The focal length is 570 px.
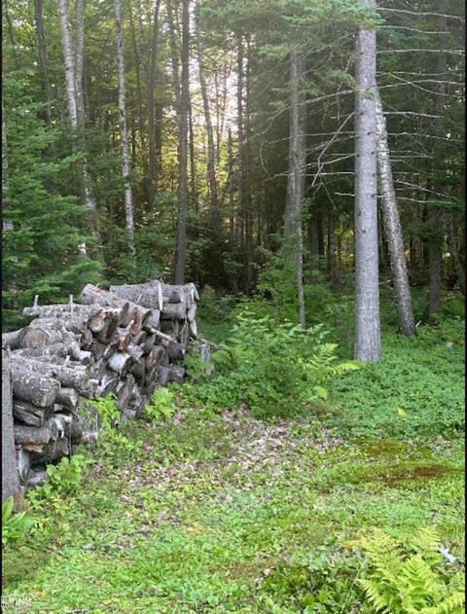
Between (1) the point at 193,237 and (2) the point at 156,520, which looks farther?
(1) the point at 193,237

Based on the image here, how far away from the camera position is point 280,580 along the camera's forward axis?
406cm

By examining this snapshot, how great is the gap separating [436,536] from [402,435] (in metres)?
4.16

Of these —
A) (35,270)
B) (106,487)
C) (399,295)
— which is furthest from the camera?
(399,295)

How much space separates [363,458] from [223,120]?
26416 mm

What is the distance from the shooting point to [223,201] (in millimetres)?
27641

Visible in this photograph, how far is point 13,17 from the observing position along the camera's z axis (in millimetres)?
22703

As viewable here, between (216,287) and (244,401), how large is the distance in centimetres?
1363

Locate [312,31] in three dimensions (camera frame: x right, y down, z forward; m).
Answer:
(1.61, -5.59, 11.62)

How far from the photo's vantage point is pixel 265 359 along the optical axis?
9336 mm

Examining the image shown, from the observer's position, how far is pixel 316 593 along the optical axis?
3.93 m

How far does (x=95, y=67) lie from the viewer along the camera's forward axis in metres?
25.0

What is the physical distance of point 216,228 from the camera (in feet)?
73.1

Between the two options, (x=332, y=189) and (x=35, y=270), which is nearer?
(x=35, y=270)

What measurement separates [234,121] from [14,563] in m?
23.4

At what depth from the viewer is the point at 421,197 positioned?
20.2 metres

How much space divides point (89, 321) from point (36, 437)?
101 inches

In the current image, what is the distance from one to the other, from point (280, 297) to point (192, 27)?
49.4 feet

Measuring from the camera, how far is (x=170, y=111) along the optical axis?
30.3 m

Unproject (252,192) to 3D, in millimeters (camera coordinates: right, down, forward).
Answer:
(776, -4696, 23406)

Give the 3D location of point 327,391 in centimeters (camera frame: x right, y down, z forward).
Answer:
(163, 147, 994)

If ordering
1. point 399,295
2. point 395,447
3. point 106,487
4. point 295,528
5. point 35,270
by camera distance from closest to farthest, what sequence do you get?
1. point 295,528
2. point 106,487
3. point 395,447
4. point 35,270
5. point 399,295
